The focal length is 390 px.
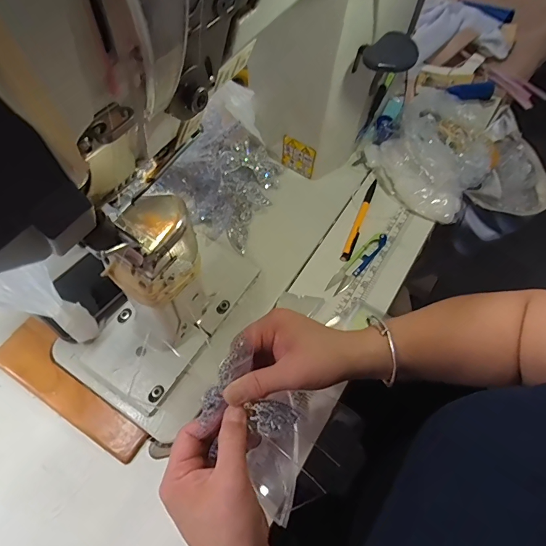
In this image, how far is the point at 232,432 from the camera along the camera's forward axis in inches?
11.74

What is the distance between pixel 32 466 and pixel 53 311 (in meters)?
0.163

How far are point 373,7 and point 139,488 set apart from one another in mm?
495

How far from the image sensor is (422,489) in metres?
0.268

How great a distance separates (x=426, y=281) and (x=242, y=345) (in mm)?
944

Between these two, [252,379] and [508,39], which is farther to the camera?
[508,39]

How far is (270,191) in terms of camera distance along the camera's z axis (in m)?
0.532

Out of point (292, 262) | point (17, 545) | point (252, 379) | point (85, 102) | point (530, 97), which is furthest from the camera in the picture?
point (530, 97)

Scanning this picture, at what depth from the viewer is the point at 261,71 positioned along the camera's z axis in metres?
0.449

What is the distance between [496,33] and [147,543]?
88.5cm

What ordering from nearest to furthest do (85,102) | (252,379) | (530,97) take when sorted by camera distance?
1. (85,102)
2. (252,379)
3. (530,97)

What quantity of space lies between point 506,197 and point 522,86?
22.0cm

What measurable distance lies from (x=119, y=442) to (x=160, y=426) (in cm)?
4.0

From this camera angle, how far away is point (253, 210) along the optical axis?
20.51 inches

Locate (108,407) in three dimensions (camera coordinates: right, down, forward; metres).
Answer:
(-0.168, 0.137, 0.418)

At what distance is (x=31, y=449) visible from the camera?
419 mm

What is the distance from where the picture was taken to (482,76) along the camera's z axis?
639 millimetres

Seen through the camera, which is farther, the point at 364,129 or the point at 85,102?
the point at 364,129

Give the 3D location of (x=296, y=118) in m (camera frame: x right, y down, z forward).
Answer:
(0.029, -0.191, 0.473)

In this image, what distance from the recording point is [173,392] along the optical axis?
1.391 feet

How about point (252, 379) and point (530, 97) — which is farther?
point (530, 97)

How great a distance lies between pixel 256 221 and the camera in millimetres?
518

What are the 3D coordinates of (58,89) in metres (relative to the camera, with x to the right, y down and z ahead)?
(-0.076, -0.065, 0.139)
